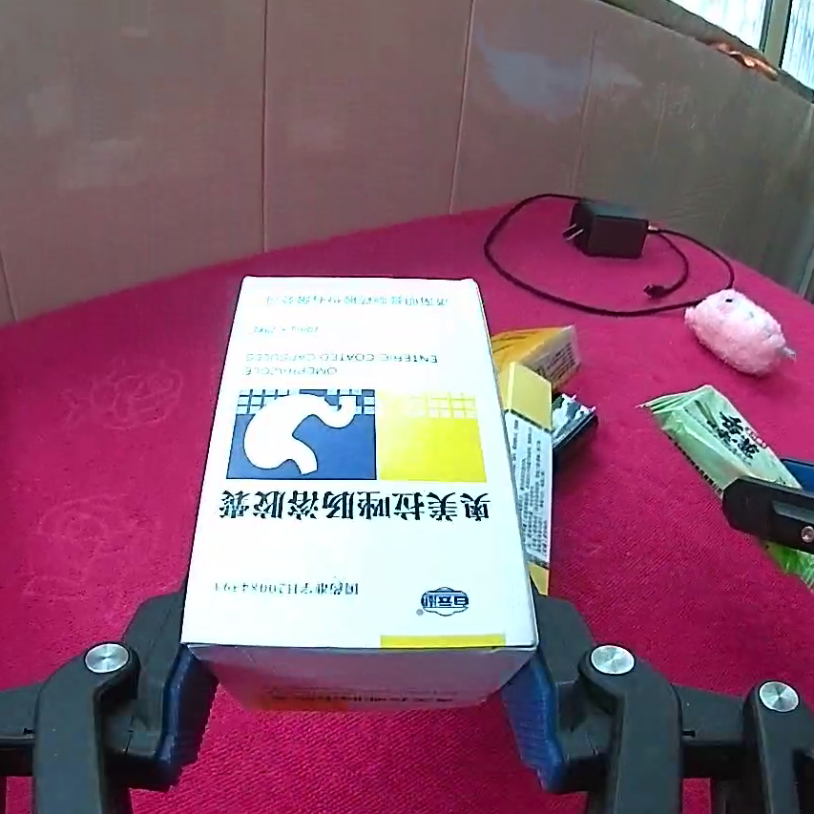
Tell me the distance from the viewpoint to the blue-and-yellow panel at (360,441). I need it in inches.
3.7 in.
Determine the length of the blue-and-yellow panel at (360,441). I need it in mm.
41 mm.
